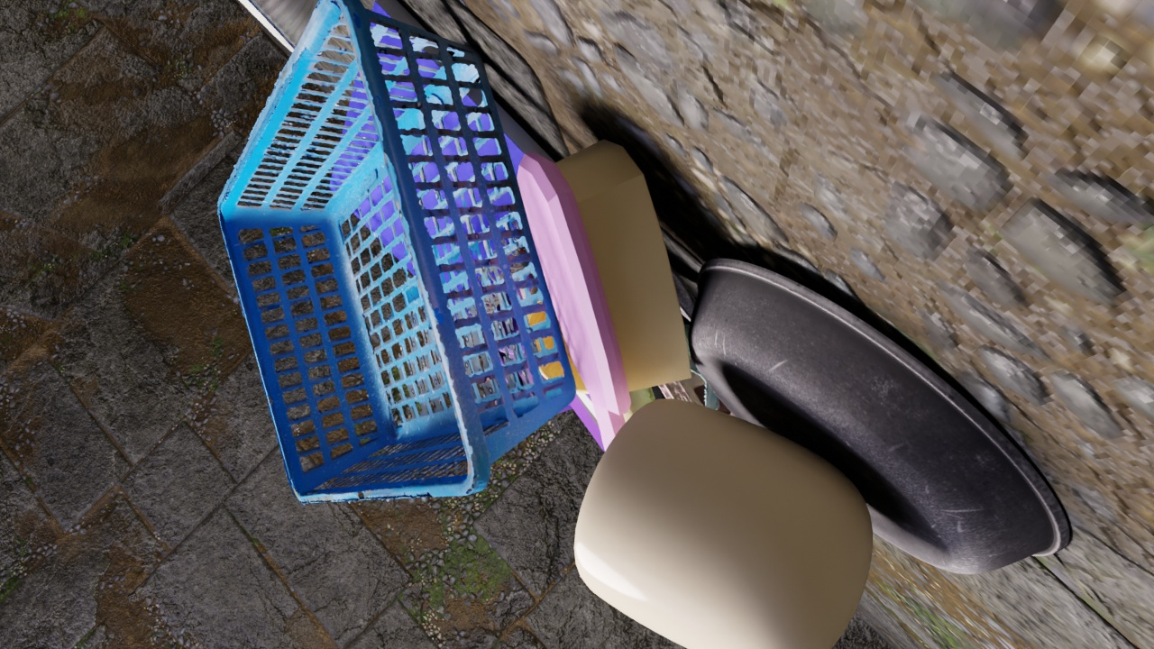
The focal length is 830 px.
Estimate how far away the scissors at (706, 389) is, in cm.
52.2
